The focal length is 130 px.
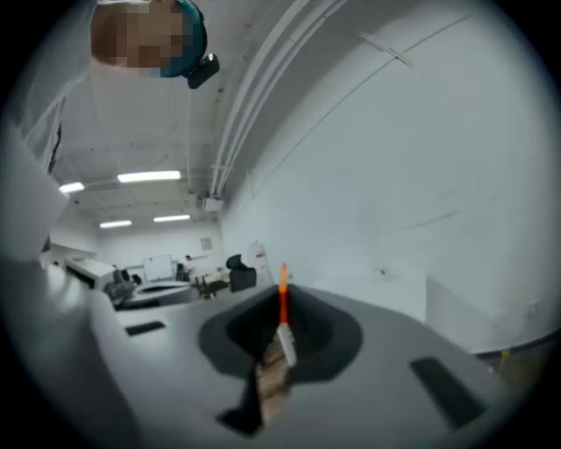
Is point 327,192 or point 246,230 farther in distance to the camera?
point 246,230

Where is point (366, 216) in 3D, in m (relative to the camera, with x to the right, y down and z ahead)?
(0.586, -0.030, 0.832)

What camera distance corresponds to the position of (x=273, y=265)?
2.00 meters

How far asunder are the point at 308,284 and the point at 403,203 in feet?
3.91

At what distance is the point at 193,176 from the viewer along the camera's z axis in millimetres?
3076

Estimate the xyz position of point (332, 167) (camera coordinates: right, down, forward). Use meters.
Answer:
(0.412, -0.444, 1.014)

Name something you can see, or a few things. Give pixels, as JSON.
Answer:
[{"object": "stick", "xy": [282, 294]}]

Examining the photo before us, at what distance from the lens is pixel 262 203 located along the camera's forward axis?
2.08 m

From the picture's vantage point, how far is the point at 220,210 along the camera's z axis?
5384 mm

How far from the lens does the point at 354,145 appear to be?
0.83 meters

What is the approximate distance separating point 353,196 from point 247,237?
2.37 meters

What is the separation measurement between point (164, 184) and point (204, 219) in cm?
283.1

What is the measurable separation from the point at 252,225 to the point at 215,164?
1307 mm

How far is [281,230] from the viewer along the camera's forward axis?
1699mm

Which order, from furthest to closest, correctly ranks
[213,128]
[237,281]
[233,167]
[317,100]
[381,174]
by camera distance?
[233,167], [213,128], [237,281], [317,100], [381,174]

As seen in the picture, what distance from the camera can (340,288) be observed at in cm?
86.5

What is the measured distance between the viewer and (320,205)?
116.4 cm

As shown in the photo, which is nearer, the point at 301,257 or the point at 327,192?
the point at 327,192
